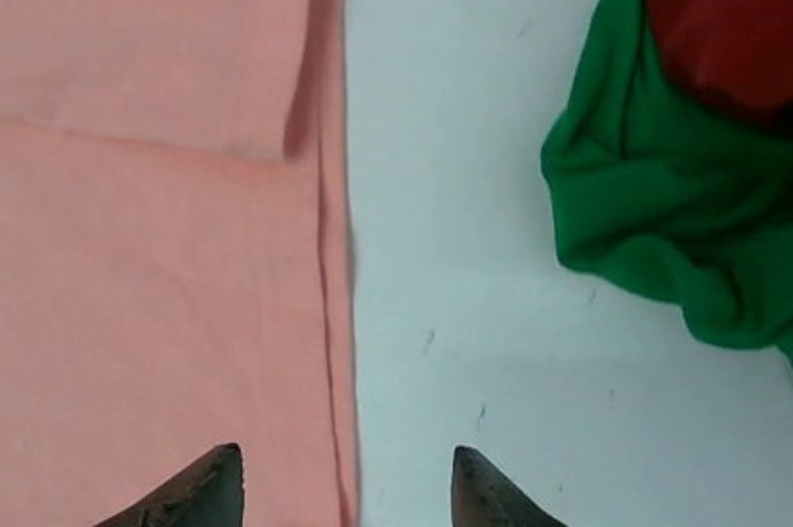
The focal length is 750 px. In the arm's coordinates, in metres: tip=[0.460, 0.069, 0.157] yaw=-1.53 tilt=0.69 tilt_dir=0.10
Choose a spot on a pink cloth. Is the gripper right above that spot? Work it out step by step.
Pink cloth: pixel (46, 188)
Spot straight below the gripper: (380, 348)
Error right in the image ≈ -0.126 m
Error up in the image ≈ 0.060 m
Image right, in the arm's axes = (cos(yaw), sin(yaw)) = (cos(-1.53), sin(-1.53)) = (0.041, -0.999)
Image up, in the arm's axes = (-sin(yaw), cos(yaw)) = (0.999, 0.041)
Move = error right · image right + error up · image up = -0.126 · (0.041, -0.999) + 0.060 · (0.999, 0.041) = (0.055, 0.128) m
Goal = tip + move = (0.460, 0.069) + (0.055, 0.128) = (0.515, 0.197) m
Distance to move = √(0.055² + 0.128²) = 0.139 m
Lined up (within 0.02 m)? 0.139 ≥ 0.02, so no
